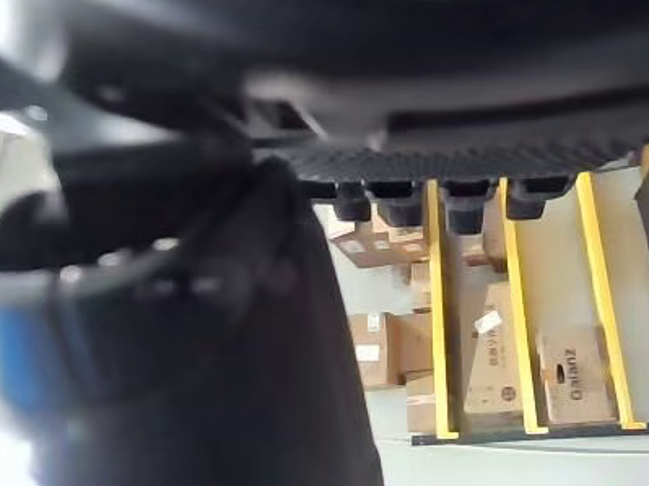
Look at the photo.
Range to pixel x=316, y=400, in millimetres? Approximately 65 mm
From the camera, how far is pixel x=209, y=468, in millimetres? Approximately 54 mm
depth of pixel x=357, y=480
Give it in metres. Approximately 0.074 m
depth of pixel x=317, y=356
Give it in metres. Approximately 0.066 m
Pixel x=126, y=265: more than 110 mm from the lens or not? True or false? False
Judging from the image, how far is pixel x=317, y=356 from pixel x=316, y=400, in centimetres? Approximately 0.6 cm
